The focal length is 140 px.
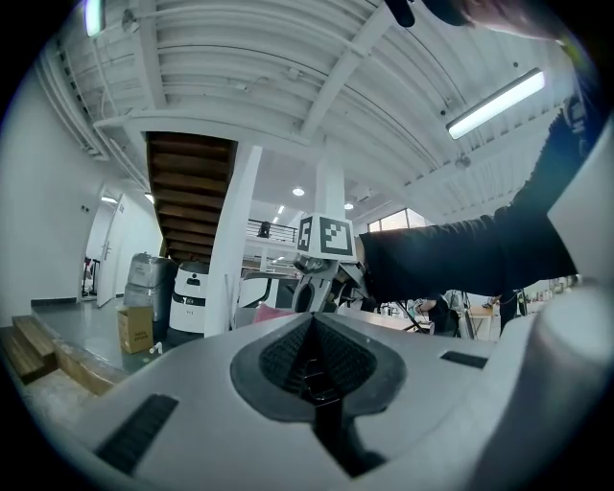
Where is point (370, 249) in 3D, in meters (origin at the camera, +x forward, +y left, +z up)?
(0.241, -0.108, -0.014)

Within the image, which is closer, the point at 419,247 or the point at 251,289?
the point at 419,247

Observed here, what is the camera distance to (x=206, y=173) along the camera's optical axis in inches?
67.55

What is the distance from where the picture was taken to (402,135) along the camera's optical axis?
4.470 feet

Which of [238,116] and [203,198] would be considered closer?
[238,116]

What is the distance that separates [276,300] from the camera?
1.437 m

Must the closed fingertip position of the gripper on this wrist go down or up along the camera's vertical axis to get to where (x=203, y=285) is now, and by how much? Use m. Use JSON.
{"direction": "down", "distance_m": 0.490}

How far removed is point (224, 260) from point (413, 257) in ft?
4.330

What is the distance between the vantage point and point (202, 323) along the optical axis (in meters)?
1.401

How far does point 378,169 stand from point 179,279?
3120 millimetres

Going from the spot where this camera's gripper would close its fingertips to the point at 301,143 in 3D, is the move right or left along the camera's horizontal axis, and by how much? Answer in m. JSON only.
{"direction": "left", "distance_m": 0.088}

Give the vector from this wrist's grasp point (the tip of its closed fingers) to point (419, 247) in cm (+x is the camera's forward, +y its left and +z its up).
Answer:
(11.1, -18.9, 4.3)

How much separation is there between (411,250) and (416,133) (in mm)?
2039

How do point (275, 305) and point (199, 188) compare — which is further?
point (199, 188)

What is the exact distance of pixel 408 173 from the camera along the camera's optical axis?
1.953 m

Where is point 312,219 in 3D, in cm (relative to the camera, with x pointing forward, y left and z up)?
(19.5, -0.5, 3.1)

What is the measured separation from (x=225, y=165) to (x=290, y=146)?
974 mm

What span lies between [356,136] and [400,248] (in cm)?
189.9

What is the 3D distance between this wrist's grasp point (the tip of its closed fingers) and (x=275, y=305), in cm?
148.8

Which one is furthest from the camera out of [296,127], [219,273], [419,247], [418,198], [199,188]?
[418,198]

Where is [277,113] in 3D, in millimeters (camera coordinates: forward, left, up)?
(1308, 352, 1455)

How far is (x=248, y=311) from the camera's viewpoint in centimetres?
40.2

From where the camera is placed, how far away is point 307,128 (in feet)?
4.238

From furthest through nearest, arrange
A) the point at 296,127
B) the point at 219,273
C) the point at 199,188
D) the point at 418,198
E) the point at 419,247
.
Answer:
the point at 418,198 → the point at 199,188 → the point at 296,127 → the point at 219,273 → the point at 419,247

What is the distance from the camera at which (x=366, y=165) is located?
1.816m

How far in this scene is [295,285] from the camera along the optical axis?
1.521m

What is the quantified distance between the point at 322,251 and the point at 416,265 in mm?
177
